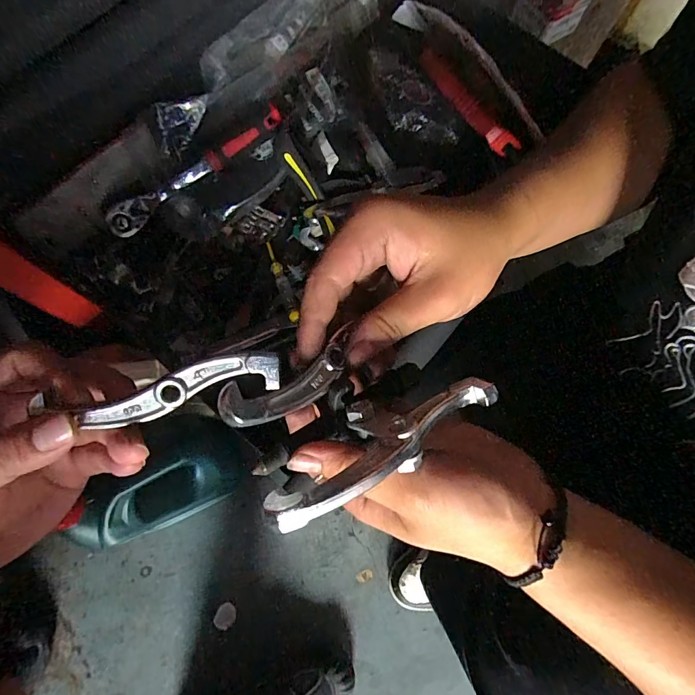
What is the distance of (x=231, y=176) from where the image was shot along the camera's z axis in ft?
1.688

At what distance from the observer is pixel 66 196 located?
473 mm

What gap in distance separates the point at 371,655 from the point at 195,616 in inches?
11.45

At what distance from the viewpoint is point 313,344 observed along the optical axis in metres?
0.211

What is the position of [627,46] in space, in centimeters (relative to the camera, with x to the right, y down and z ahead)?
(61.5, -66.1, 89.5)

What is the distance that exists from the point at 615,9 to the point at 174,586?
1.293 meters

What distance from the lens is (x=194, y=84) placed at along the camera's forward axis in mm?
467

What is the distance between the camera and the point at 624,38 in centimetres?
88.2

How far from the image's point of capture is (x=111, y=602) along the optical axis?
66.8cm

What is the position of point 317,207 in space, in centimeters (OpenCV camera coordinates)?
(-3.7, -17.6, 51.1)

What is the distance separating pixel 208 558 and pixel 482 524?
64.4 centimetres

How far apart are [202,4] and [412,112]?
0.829 ft

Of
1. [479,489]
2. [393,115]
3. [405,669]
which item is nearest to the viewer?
[479,489]

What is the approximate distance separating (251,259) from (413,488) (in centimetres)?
42.1

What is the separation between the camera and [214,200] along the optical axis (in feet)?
1.699

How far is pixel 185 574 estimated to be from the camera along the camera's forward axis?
68.3cm

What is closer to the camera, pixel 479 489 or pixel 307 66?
pixel 479 489

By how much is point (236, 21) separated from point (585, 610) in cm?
62.7

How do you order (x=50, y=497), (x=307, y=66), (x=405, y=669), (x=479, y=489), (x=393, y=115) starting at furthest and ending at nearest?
(x=405, y=669) > (x=307, y=66) > (x=393, y=115) > (x=50, y=497) > (x=479, y=489)

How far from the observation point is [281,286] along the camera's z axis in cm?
51.4

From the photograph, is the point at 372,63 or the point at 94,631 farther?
the point at 94,631

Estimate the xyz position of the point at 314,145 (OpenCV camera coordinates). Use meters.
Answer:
(-0.042, -0.256, 0.517)

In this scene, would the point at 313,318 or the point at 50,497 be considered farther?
the point at 50,497
